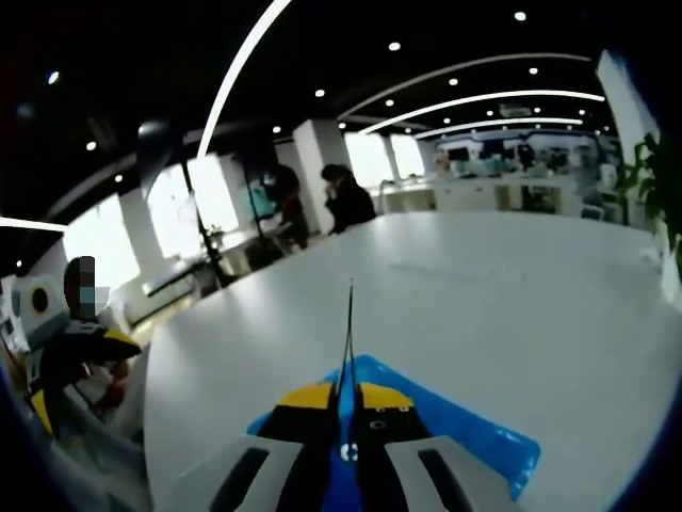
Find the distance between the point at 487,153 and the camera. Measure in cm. 398.9 cm
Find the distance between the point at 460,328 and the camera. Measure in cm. 25.7 cm
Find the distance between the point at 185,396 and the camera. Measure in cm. 23.6 cm
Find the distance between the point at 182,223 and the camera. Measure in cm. 76.0 cm
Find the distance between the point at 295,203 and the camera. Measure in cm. 247.0 cm
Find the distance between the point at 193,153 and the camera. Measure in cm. 298.1 cm
